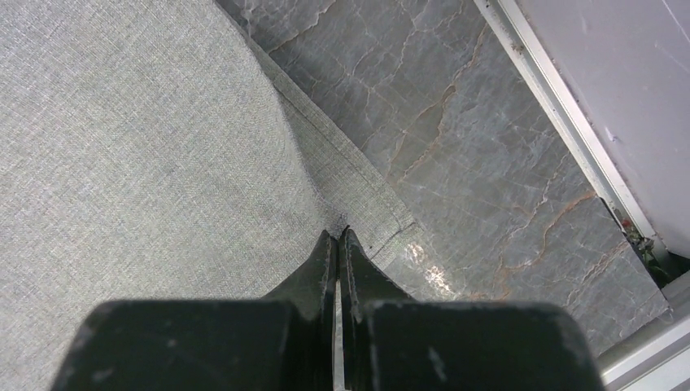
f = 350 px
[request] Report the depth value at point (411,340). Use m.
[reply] 0.032m.
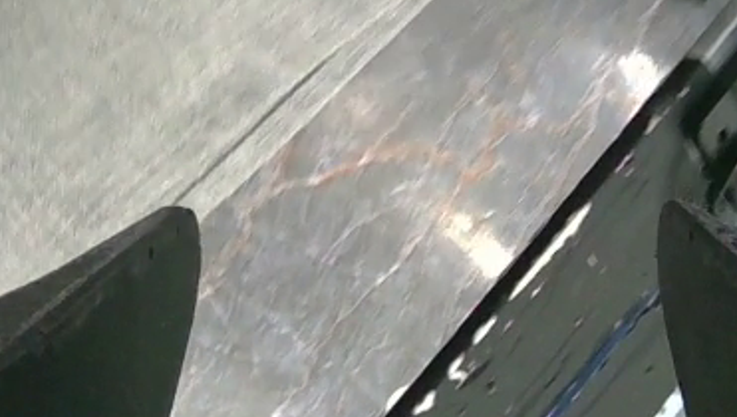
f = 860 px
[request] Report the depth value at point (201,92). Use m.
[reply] 0.243m.
